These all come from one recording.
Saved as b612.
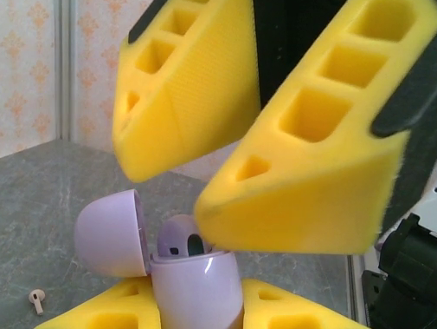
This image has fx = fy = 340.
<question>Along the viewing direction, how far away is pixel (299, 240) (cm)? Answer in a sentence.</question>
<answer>From the viewpoint of this photo, pixel (299, 240) is 7.0 cm away.</answer>
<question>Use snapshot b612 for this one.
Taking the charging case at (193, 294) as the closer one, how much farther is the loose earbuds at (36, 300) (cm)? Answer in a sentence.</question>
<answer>Seen from the camera, the loose earbuds at (36, 300) lie further off than the charging case at (193, 294) by about 29.6 cm.</answer>
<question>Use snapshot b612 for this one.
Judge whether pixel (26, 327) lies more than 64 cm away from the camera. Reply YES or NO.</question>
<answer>NO</answer>
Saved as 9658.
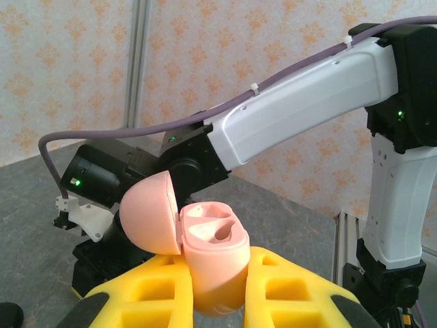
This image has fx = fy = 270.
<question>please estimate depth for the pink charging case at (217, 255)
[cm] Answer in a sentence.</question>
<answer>The scene depth at the pink charging case at (217, 255) is 7.2 cm.</answer>
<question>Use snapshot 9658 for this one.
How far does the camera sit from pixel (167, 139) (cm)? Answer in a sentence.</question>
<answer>The estimated depth of pixel (167, 139) from the camera is 28.4 cm.</answer>
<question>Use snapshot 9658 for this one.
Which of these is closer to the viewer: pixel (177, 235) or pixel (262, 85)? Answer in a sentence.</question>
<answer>In the depth comparison of pixel (177, 235) and pixel (262, 85), the closer one is pixel (177, 235).</answer>
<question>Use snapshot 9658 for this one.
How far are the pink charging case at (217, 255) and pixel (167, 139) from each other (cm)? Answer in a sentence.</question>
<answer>Between the pink charging case at (217, 255) and pixel (167, 139), the distance is 22.4 cm.</answer>
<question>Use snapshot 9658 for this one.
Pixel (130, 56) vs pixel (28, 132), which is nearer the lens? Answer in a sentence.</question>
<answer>Of pixel (130, 56) and pixel (28, 132), the lower depth value goes to pixel (28, 132).</answer>
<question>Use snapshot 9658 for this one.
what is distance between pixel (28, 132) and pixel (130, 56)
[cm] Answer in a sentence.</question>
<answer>The 3D distance between pixel (28, 132) and pixel (130, 56) comes to 36.7 cm.</answer>
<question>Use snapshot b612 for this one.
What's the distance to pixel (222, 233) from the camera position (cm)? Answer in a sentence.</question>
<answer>The distance between the lens and pixel (222, 233) is 6.8 cm.</answer>
